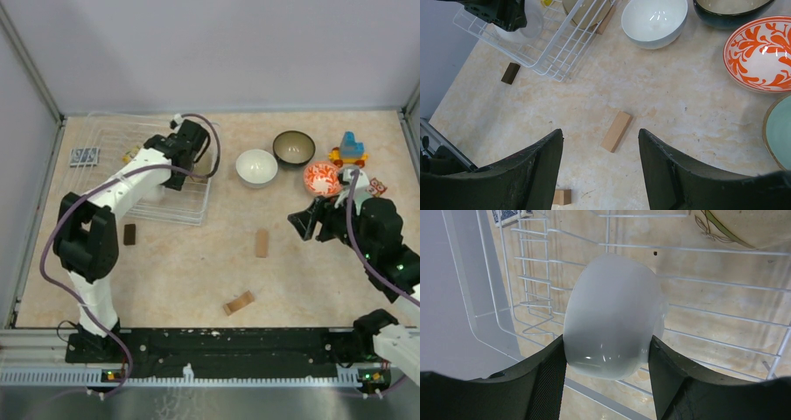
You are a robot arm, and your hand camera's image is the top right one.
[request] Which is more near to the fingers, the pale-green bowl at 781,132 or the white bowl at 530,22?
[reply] pale-green bowl
